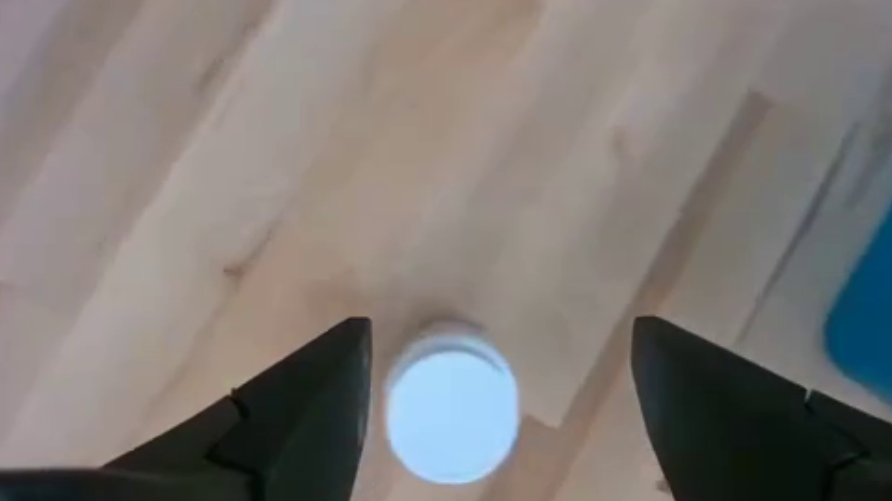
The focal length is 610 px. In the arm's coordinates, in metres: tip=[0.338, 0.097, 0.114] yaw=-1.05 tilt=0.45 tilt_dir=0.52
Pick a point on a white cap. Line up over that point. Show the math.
White cap: at (451, 416)
Going straight down, the gripper lands at: (486, 324)
Error right in the image ≈ -0.012 m
Error up in the image ≈ -0.021 m
Image right, in the arm's axes = (cos(yaw), sin(yaw)) = (cos(-1.05), sin(-1.05)) = (0.498, -0.867)
Image up, in the arm's axes = (-sin(yaw), cos(yaw)) = (0.867, 0.498)
Move = error right · image right + error up · image up = -0.012 · (0.498, -0.867) + (-0.021) · (0.867, 0.498) = (-0.024, 0.000) m
Goal = tip + move = (0.338, 0.097) + (-0.024, 0.000) = (0.314, 0.097) m
Length of the move = √((-0.024)² + 0.000²) = 0.024 m
Already lined up (within 0.02 m)? 0.024 ≥ 0.02, so no
